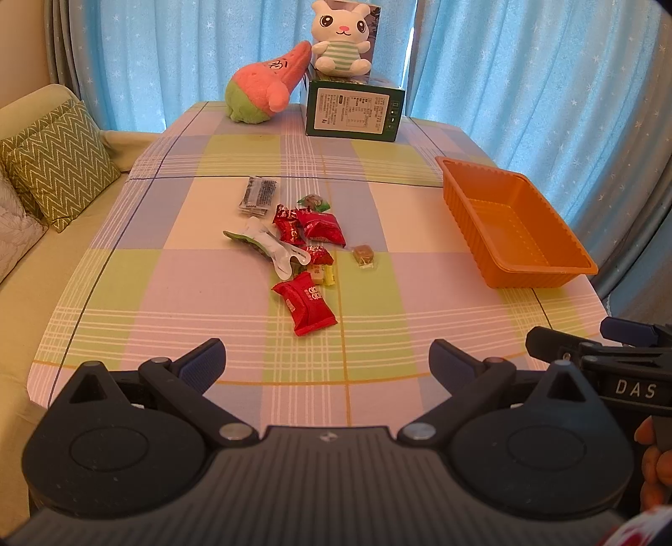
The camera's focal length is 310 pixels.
Input: In terms of distance from the camera, by what margin does the green box at (353,109) exceed the black sachet at (257,195)?
Output: Approximately 17.1 centimeters
Input: At what distance from the camera does the empty orange tray at (516,227) appear?
Output: Approximately 49.7 centimeters
Input: Give the depth of the white plush rabbit at (341,38) relative to the camera.
Output: Approximately 51.2 centimeters
Input: Please tell me the depth of the brown candy at (364,254) as seen from the camera.
Output: Approximately 38.2 centimeters
Input: What's the distance from my viewpoint to the pink-green plush at (263,90)?
Output: Approximately 58.9 centimeters
